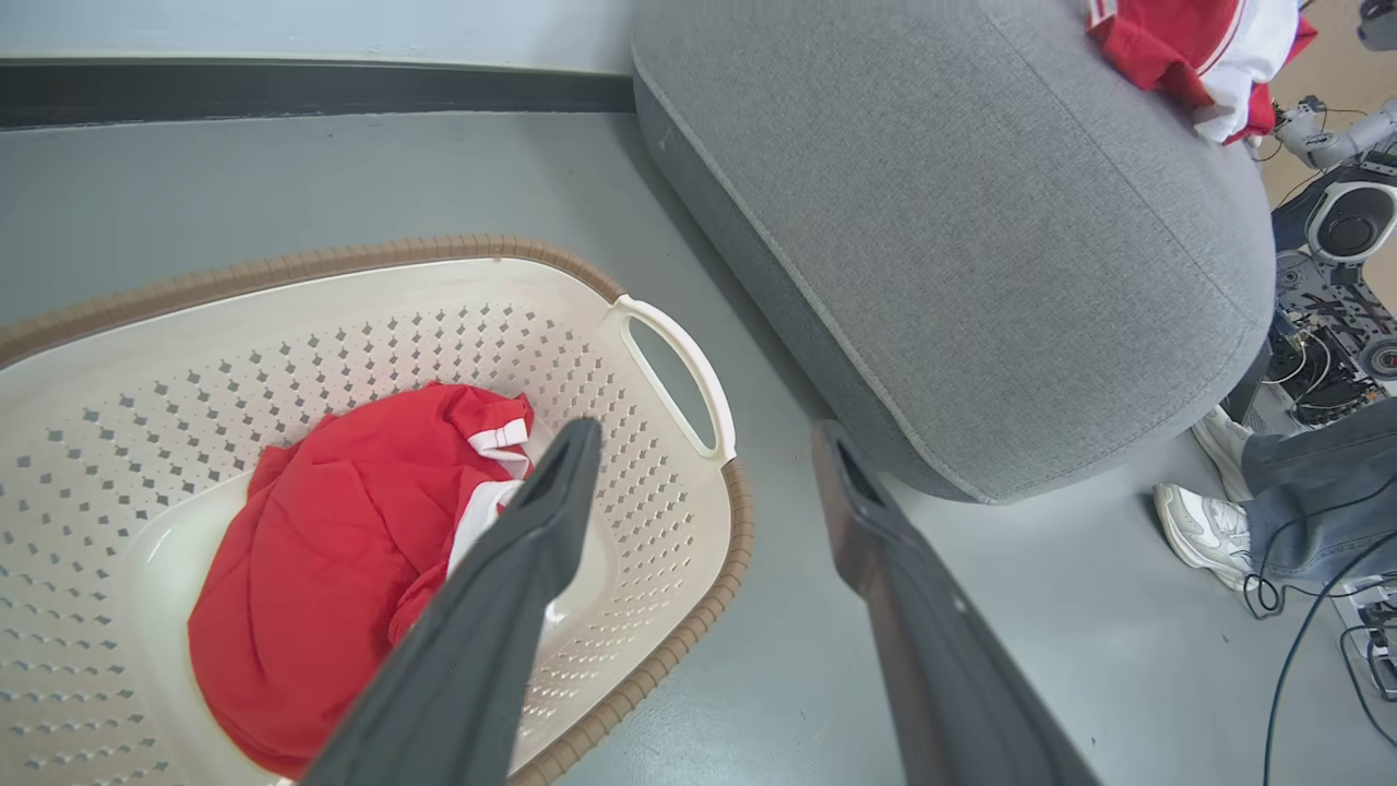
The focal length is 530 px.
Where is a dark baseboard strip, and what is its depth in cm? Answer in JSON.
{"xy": [346, 88], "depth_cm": 42.1}
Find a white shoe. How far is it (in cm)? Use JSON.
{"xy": [1205, 522], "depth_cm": 75.3}
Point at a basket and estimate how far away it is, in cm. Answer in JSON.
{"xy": [187, 372], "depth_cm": 21.9}
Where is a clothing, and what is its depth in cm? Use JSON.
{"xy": [356, 527], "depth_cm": 27.7}
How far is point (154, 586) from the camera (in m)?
0.25
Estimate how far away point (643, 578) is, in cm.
33.6
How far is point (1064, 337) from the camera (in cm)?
33.3
